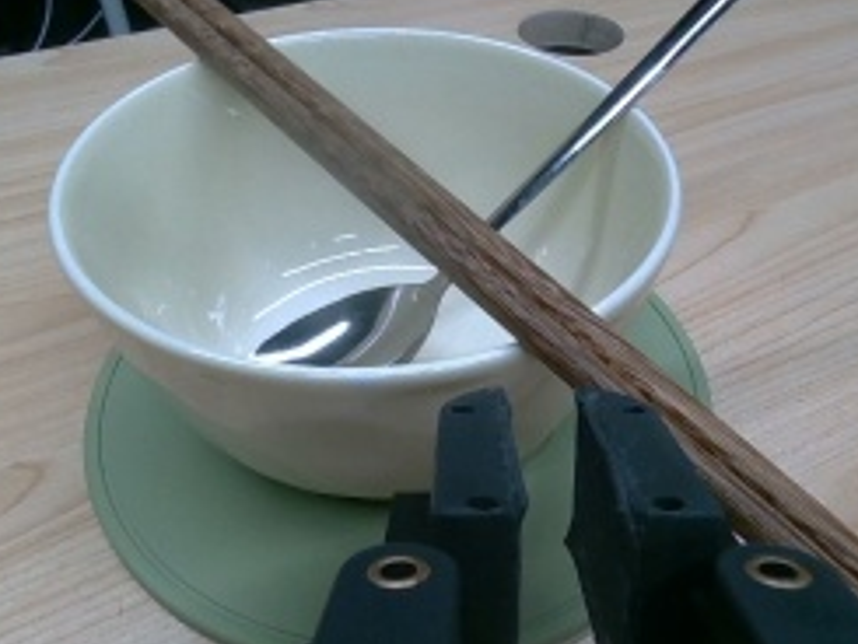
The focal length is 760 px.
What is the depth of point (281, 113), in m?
0.152
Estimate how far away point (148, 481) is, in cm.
17.9
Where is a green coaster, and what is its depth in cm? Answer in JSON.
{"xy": [232, 544], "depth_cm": 16.7}
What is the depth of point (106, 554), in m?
0.170
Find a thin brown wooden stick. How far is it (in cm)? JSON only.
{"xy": [565, 334], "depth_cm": 10.5}
